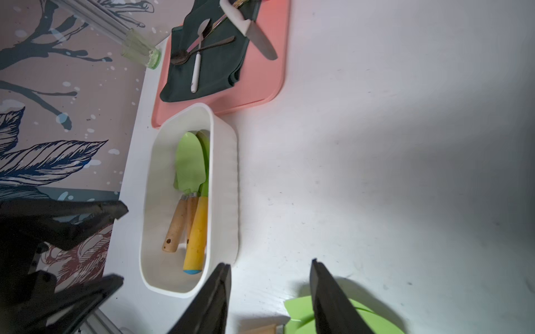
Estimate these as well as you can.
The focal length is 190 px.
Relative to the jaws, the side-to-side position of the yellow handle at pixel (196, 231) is 0.105 metres to the left.
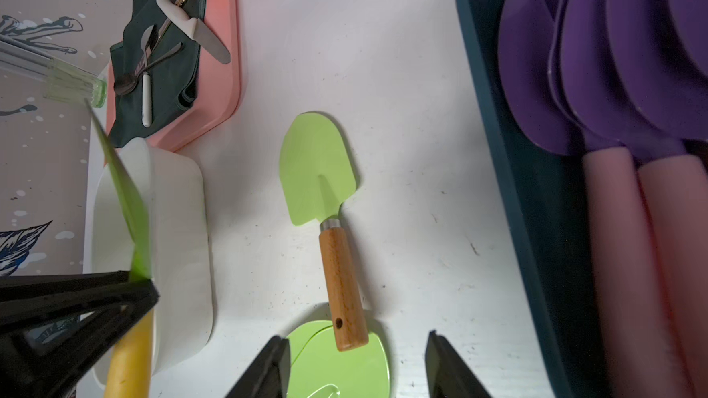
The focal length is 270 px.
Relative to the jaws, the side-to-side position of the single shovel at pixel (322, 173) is 0.029 metres to the left.
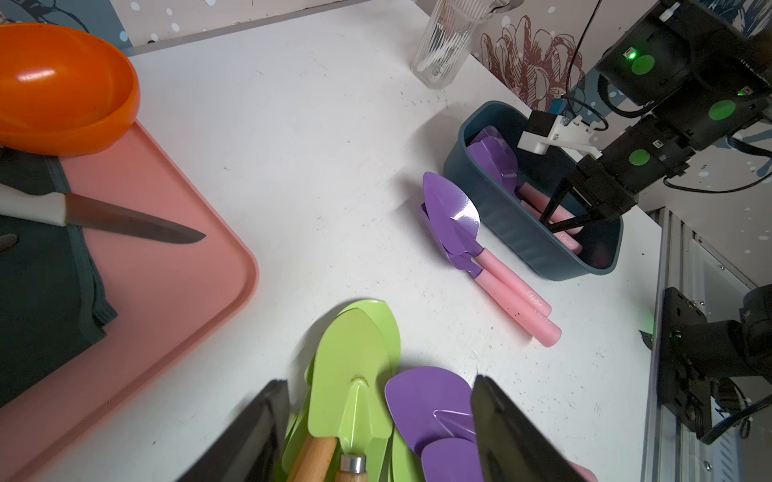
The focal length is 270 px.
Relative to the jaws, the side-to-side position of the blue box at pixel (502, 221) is 0.153 metres to the right.
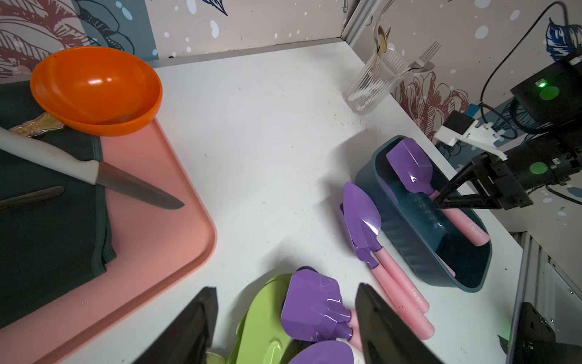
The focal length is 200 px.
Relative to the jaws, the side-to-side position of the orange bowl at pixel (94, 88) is 0.236 metres to the left.
